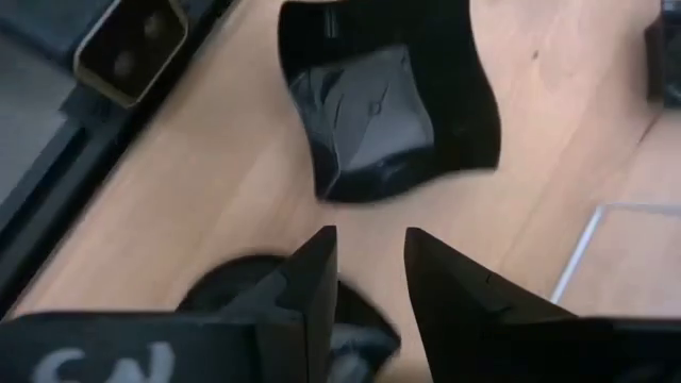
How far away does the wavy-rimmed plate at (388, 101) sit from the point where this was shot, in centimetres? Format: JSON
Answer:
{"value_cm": 17.4}
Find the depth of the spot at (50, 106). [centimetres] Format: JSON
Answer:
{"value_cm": 14.4}
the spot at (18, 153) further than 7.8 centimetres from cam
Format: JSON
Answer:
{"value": true}
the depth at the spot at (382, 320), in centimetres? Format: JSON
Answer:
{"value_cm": 15.3}
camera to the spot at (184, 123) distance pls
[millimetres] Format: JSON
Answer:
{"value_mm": 159}
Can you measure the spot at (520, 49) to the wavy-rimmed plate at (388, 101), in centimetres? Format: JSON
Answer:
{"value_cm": 8.6}
